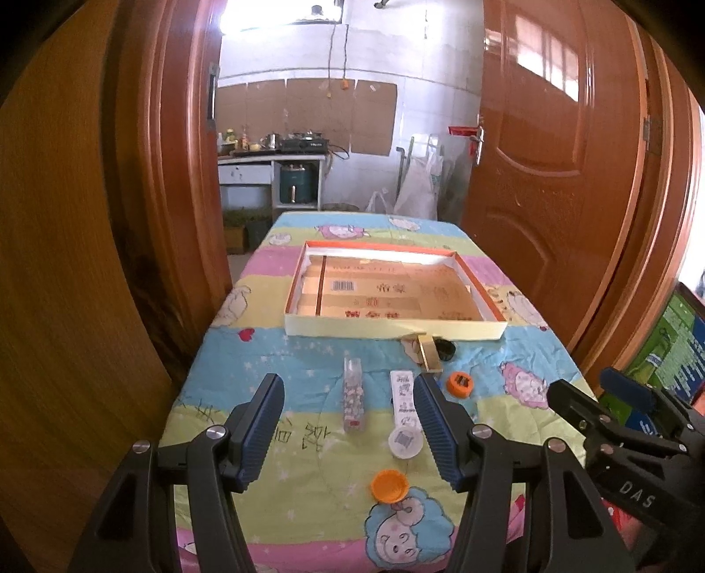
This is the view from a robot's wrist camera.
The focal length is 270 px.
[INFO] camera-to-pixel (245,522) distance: 6 in
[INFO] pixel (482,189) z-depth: 38 in
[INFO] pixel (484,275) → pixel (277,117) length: 82 in
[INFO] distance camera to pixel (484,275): 20 in
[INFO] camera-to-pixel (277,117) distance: 68 in
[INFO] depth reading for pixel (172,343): 10 in
